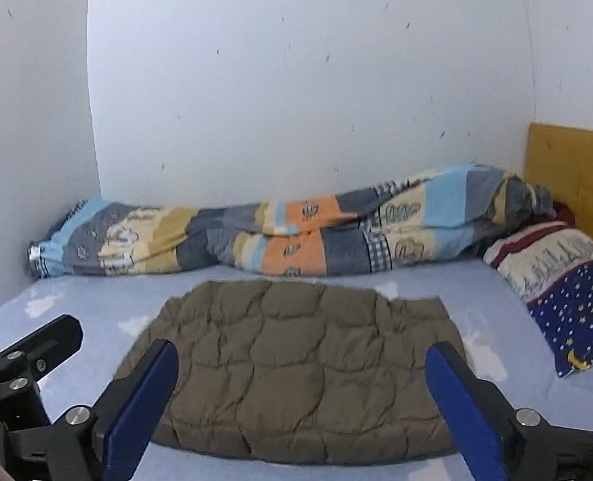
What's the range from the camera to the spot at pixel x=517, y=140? About 120.7 cm.
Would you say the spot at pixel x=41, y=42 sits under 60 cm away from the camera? No.
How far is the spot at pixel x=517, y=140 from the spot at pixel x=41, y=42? About 196.4 cm.
